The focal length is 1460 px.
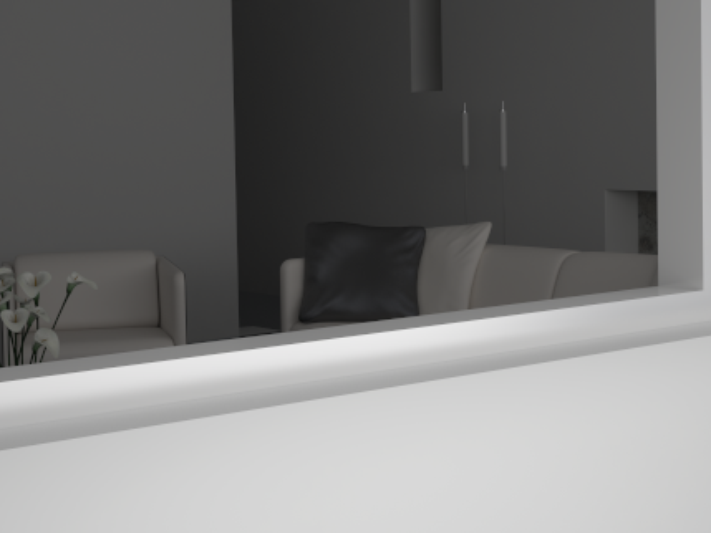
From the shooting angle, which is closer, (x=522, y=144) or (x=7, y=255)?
(x=7, y=255)

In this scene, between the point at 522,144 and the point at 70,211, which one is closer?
the point at 70,211

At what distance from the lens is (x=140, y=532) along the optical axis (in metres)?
2.40

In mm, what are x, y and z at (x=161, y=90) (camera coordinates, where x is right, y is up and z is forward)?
(-1129, 1029, 8481)

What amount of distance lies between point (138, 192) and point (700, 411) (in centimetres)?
561

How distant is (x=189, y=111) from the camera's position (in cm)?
861

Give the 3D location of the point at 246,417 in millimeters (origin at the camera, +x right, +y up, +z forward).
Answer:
(-187, -258, 2513)

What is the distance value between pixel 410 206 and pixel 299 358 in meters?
7.59

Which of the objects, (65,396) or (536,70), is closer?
(65,396)

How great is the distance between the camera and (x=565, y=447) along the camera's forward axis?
300 cm

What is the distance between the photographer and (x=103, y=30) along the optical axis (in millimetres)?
8232

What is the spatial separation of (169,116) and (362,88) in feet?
6.35

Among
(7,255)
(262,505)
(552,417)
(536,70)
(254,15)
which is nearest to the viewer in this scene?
(262,505)

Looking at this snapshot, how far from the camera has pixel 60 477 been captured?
2.31 m

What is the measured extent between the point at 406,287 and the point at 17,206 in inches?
100

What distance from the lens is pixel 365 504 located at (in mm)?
2686

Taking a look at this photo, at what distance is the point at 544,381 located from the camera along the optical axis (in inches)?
116

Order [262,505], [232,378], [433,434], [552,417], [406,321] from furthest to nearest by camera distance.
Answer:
[552,417] → [433,434] → [262,505] → [406,321] → [232,378]

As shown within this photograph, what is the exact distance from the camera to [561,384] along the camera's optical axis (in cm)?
298

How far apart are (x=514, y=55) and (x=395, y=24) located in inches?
46.4

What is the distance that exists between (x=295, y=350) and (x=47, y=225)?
6148mm

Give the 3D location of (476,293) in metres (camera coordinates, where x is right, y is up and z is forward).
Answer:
(0.54, -0.12, 6.50)

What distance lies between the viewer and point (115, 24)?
8275mm
